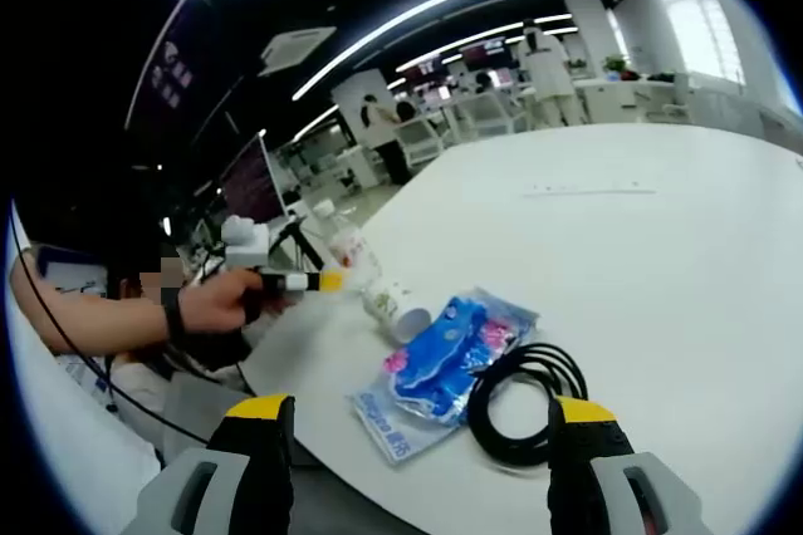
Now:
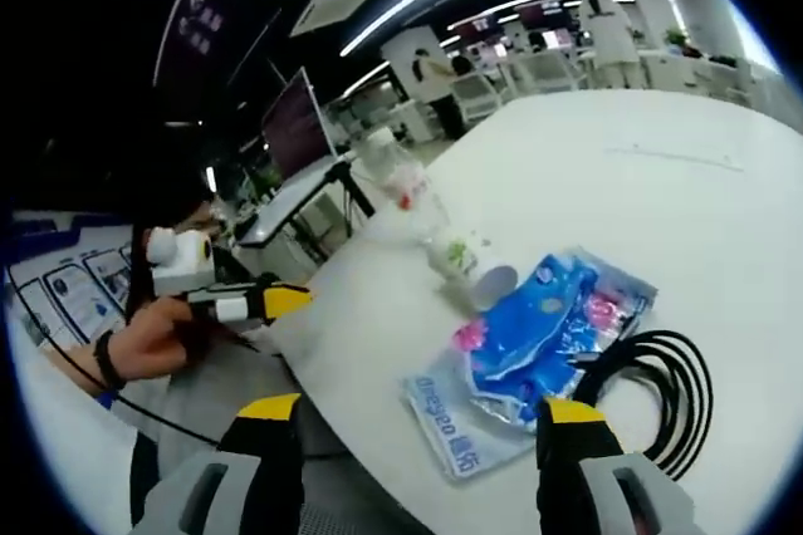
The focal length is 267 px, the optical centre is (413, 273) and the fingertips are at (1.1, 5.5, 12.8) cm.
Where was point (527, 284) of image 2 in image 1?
[438, 320]
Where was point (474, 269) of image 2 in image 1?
[395, 313]
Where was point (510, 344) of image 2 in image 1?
[423, 364]
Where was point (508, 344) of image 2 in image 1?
[421, 364]
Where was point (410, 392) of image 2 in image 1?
[356, 405]
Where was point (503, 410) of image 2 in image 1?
[419, 408]
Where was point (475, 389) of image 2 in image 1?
[398, 396]
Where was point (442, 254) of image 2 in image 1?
[373, 302]
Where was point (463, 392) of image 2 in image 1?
[390, 399]
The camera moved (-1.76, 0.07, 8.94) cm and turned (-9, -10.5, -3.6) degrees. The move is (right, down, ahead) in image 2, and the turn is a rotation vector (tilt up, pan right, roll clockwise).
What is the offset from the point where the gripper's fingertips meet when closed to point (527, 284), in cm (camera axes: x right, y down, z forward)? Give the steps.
In image 1: (438, 320)
Lens distortion: too large to triangulate
Estimated depth ≈ 22.8 cm
Right of the camera ≈ 10.3 cm
Down from the camera ≈ 1.0 cm
From the fingertips = (right, down, depth) - fingertips = (10.3, 1.0, 22.8) - (1.1, 5.5, 12.8) = (9.2, -4.5, 10.0) cm
Between the fingers? no
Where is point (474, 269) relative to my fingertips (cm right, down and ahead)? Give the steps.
In image 1: (395, 313)
Lens distortion: small
Corrected for the turn = (395, 313) rotated by (9, 10.5, 3.6) degrees = (443, 271)
Disparity in x = 443 - 474 = -31 px
Pixels from centre = 443 - 413 = 30 px
Depth = (focal length · move right - pixels from centre · move ahead) / disparity = (267 · (-1.76) - 30 · 8.94) / (-31) = (-469.92 - 268.2) / (-31) = -738.12 / (-31) = 23.8 cm
Right of the camera = (x - centre x) · depth / focal length = (474 - 413) · 23.8 / 267 = 5.4 cm
Down from the camera = (y - centre y) · depth / focal length = (269 - 273) · 23.8 / 267 = -0.4 cm
From the fingertips = (right, down, depth) - fingertips = (5.4, -0.4, 23.8) - (1.1, 5.5, 12.8) = (4.3, -5.9, 11.0) cm
Between the fingers? no
